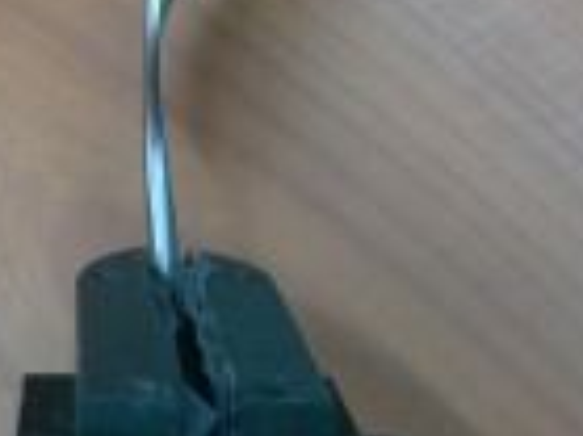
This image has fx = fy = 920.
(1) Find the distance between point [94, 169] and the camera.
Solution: about 13.2 cm
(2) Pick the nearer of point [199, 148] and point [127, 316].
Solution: point [127, 316]
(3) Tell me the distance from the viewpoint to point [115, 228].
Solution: about 12.9 cm
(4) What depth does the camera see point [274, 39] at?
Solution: about 13.7 cm
